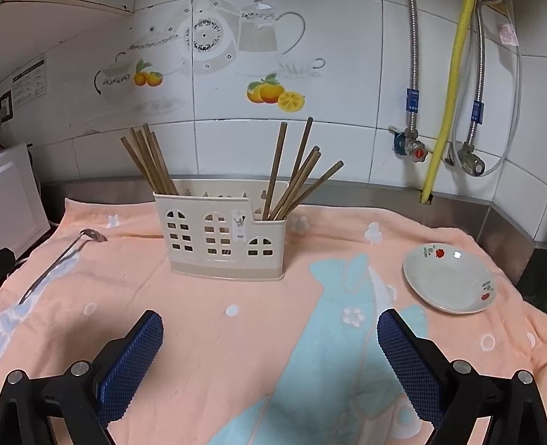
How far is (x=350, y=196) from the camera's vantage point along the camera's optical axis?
18.93 inches

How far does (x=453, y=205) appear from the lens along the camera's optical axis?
18.09 inches

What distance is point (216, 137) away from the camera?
47.0 cm

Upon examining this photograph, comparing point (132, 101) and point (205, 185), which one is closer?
point (205, 185)

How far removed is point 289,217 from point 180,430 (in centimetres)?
39.6

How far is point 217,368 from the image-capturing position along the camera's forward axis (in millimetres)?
276

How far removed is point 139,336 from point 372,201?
46.9cm

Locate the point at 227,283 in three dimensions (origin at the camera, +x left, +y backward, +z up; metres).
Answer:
(0.072, -0.408, -0.096)

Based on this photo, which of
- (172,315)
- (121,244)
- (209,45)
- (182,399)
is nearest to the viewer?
(182,399)

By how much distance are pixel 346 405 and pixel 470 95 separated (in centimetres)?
53.1

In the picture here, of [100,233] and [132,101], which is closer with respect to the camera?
[132,101]

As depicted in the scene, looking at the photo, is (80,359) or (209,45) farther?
(209,45)

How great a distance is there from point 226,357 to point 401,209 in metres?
0.41

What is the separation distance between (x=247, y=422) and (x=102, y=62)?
0.66m

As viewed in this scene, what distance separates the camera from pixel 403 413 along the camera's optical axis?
21.3 centimetres

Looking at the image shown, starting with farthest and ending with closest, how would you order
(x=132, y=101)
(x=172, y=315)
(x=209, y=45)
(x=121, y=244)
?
(x=121, y=244)
(x=132, y=101)
(x=209, y=45)
(x=172, y=315)

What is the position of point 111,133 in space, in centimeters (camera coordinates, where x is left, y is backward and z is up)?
(34.5, -47.3, 19.5)

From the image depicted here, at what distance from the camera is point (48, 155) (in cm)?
50.0

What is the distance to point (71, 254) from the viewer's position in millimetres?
432

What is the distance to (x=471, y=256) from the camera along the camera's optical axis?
409mm

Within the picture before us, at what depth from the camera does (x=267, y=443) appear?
19.6 cm

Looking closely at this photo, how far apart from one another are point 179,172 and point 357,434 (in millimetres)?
524

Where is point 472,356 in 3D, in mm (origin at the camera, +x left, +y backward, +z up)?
(-281, -259, -180)
